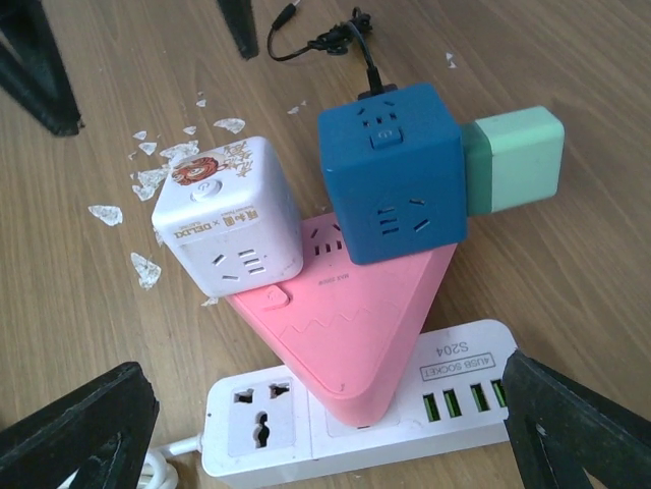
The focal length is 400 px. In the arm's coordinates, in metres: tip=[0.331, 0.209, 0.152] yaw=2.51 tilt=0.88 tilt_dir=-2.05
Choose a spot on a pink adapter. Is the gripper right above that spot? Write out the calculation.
Pink adapter: pixel (342, 323)
Spot straight below the gripper: (362, 396)
Error right in the image ≈ -0.009 m
Error up in the image ≈ 0.032 m
Image right, in the arm's axes = (cos(yaw), sin(yaw)) = (cos(2.51), sin(2.51)) = (-0.807, 0.590)
Image up, in the arm's axes = (-sin(yaw), cos(yaw)) = (-0.590, -0.807)
Move = error right * image right + error up * image up = -0.009 * (-0.807, 0.590) + 0.032 * (-0.590, -0.807) = (-0.012, -0.031) m
Target = tip + move = (0.331, 0.209) + (-0.012, -0.031) = (0.319, 0.178) m
Distance to move = sqrt((-0.012)^2 + (-0.031)^2) = 0.033 m
Lined up (within 0.02 m)? 0.033 >= 0.02, so no
